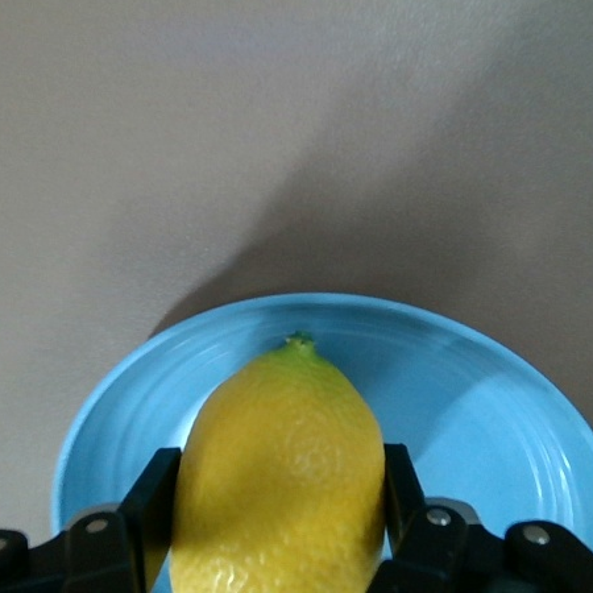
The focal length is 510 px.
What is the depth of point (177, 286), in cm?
17.9
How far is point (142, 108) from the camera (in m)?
0.162
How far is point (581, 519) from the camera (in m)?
0.167
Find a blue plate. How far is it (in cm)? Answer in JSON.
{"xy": [494, 438], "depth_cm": 17.1}
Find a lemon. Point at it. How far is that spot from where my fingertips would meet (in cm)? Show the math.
Where the fingertips would meet: at (282, 464), depth ≈ 16.4 cm
Lemon: at (278, 493), depth ≈ 11.9 cm
Forward = object depth − fingertip depth = 11.9 − 16.4 = -4.5 cm
Right of the fingertips ≈ 0.2 cm
Down from the fingertips ≈ -0.9 cm
Distance = √(forward² + right² + down²) = √((-4.5)² + 0.2² + (-0.9)²) = 4.6 cm
